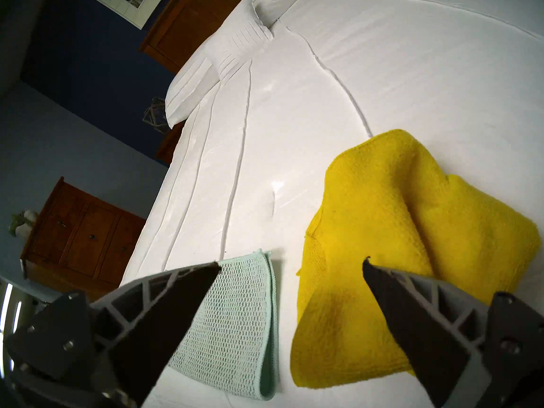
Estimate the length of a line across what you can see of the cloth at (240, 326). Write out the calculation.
Real size ≈ 14.3 cm
Opposite edges: (217, 388), (268, 252)
Size in pixels = √((268 - 217)² + (388 - 252)²) = 145 px
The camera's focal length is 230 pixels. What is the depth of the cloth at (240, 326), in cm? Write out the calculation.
Distance = focal length × real size / size in pixels = 230 × 14.3 / 145 = 22.7 cm
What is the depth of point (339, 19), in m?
0.516
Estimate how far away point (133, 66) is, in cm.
177.6
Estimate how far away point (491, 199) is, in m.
0.121
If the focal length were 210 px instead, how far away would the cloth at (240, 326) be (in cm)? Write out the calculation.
Distance = focal length × real size / size in pixels = 210 × 14.3 / 145 = 20.7 cm
